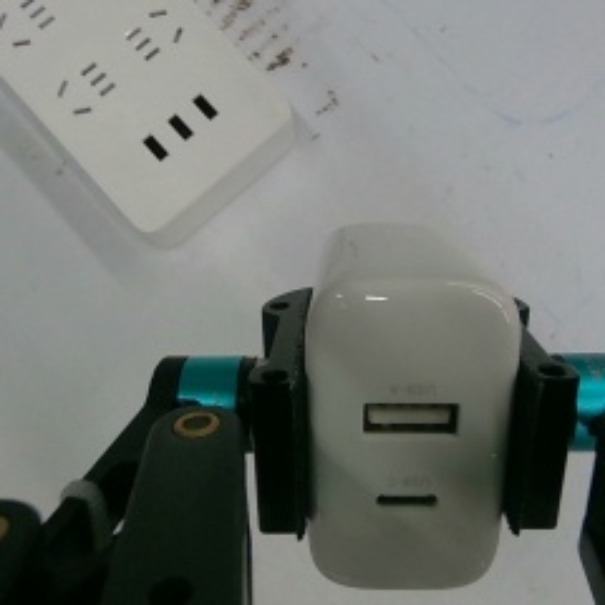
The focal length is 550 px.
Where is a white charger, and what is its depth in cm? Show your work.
Pixel: (412, 321)
Opposite edges: (312, 398), (507, 419)
Size in pixels = √((507 − 312)² + (419 − 398)²) = 196 px
Real size ≈ 2.9 cm
Distance = focal length × real size / size in pixels = 550 × 2.9 / 196 = 8.1 cm
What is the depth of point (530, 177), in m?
0.272
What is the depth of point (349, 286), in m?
0.076
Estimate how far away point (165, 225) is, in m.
0.233
